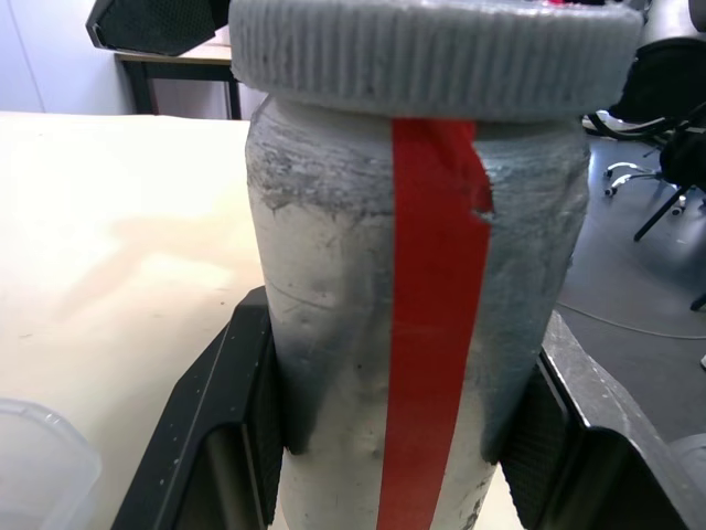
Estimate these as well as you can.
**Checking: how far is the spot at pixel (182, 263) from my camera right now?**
Roughly 10.8 in.

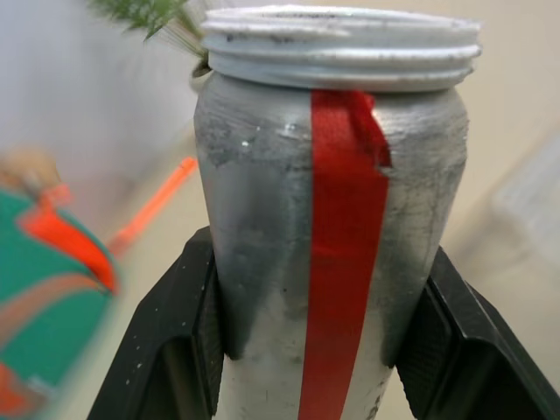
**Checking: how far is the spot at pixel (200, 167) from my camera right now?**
Roughly 2.4 in.

